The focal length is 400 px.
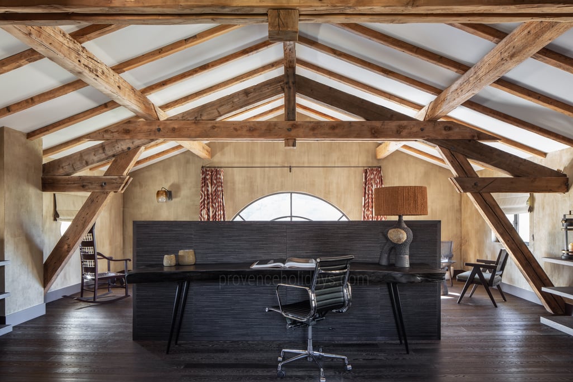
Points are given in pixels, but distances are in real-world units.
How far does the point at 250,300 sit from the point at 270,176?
4821 mm

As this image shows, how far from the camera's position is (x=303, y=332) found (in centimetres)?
406

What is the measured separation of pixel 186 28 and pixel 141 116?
1.62m

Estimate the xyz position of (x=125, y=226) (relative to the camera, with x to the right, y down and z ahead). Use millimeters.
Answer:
(-3468, 761, 8694)

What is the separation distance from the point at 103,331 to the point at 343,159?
5.81 metres

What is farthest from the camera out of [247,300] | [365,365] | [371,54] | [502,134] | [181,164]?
[181,164]

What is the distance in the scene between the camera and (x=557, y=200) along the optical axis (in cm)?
554

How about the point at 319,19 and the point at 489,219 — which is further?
the point at 489,219

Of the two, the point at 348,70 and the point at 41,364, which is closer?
the point at 41,364

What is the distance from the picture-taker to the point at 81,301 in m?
6.16

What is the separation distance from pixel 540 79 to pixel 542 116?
0.93 m

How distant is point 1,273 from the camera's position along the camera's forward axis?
470cm

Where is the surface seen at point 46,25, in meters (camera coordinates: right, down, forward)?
(-1.51, -1.04, 2.56)

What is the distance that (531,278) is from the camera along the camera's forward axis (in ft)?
16.7

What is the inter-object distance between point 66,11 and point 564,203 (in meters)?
6.01

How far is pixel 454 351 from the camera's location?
12.2 ft

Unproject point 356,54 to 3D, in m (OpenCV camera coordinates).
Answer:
(0.87, -1.72, 5.02)

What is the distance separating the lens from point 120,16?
8.20ft

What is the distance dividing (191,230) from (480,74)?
3292mm

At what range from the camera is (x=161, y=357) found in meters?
3.61

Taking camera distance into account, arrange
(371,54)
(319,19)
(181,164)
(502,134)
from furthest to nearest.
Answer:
1. (181,164)
2. (502,134)
3. (371,54)
4. (319,19)

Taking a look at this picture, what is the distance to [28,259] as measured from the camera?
5.17 metres

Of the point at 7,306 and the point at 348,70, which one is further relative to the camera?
the point at 348,70
